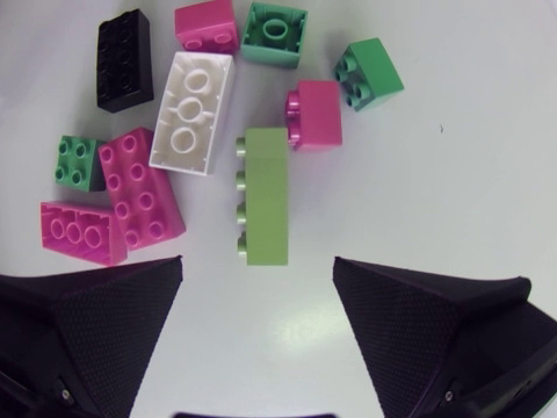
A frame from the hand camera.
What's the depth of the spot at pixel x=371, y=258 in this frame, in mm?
154 millimeters
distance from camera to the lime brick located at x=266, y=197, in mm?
116 millimeters
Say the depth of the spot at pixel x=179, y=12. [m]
0.103 meters
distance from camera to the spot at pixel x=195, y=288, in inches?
6.0 inches
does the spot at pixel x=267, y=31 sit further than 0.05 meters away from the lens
Yes
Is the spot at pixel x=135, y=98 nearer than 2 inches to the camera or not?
No
